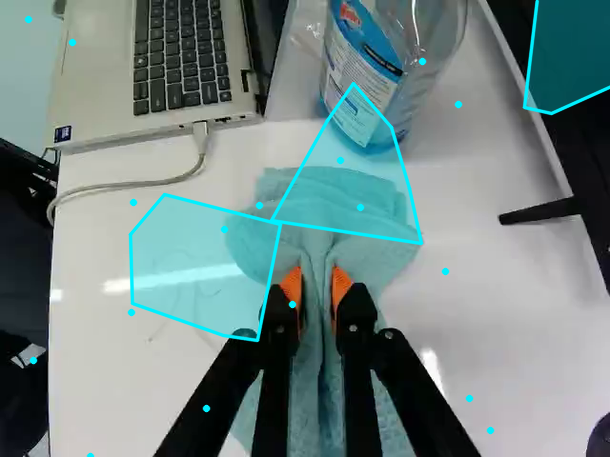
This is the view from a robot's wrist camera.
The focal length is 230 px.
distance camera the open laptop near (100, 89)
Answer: ~23.8 cm
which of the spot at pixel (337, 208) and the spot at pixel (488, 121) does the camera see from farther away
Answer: the spot at pixel (488, 121)
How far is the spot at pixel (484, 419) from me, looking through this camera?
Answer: ~19.1 cm
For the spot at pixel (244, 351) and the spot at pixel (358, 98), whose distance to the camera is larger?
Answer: the spot at pixel (358, 98)
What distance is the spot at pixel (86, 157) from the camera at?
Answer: ~23.5 cm
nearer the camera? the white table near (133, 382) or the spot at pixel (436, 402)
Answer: the spot at pixel (436, 402)
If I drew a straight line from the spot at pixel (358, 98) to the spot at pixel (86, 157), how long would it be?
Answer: ~28.4 cm
